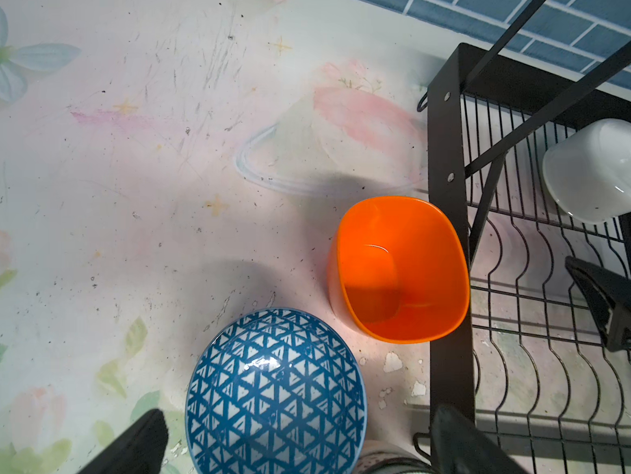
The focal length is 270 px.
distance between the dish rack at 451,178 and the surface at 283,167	17.2 cm
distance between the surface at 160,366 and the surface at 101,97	26.0 cm
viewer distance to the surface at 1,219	22.1 cm
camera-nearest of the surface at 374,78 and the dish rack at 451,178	the dish rack at 451,178
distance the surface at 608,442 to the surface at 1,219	63.3 cm
